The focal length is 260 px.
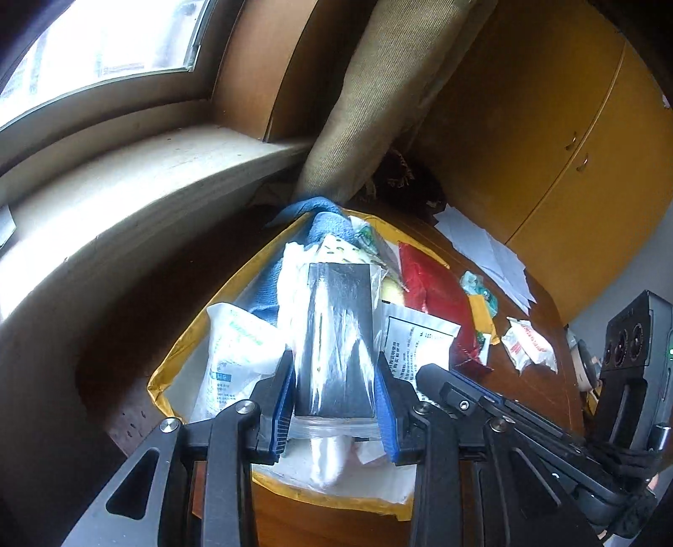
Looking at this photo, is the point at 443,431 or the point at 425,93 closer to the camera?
the point at 443,431

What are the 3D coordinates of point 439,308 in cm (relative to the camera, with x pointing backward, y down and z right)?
(-20.4, 1.6, 9.0)

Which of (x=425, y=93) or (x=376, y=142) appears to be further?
(x=425, y=93)

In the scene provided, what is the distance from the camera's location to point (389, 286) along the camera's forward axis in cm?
22.8

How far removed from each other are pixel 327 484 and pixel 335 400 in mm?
68

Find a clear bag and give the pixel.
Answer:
(339, 337)

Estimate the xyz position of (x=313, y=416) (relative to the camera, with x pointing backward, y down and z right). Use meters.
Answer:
(-0.099, 0.053, -0.008)

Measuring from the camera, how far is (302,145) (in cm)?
26.7

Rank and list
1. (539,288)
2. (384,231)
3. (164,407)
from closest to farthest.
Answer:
1. (164,407)
2. (384,231)
3. (539,288)

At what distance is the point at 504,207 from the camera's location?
0.583 m

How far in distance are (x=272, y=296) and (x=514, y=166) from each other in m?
0.696

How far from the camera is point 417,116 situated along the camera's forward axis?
1.312 feet

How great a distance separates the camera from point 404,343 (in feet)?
0.502

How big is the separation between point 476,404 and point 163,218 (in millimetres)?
221

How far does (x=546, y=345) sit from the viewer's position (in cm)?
32.0

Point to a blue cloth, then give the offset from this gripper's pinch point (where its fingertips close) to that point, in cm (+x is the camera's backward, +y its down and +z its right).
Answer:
[269, 290], offset (-8.2, -3.4, -5.2)

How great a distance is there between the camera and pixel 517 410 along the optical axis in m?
0.129

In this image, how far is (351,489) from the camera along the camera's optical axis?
143 mm

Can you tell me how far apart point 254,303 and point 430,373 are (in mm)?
141
